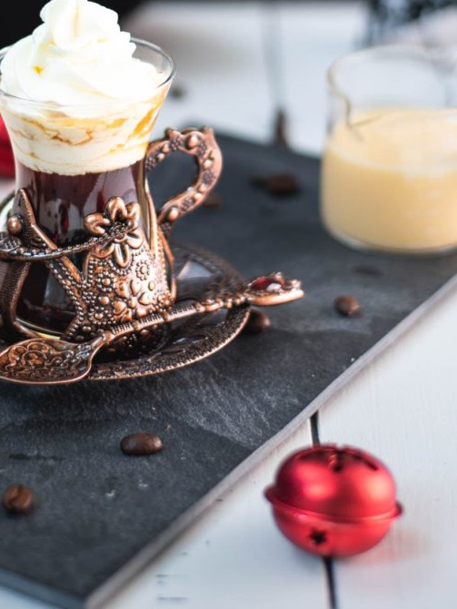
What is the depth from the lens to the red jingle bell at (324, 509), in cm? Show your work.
Edges: (267, 501), (399, 502)
Physical size across the view ~ 3.8 cm
Size in the image = sqrt((399 - 267)**2 + (502 - 501)**2) = 132 px
Focal length ~ 2090 px
Depth = focal length * physical size / size in the image = 2090 * 3.8 / 132 = 60.2 cm
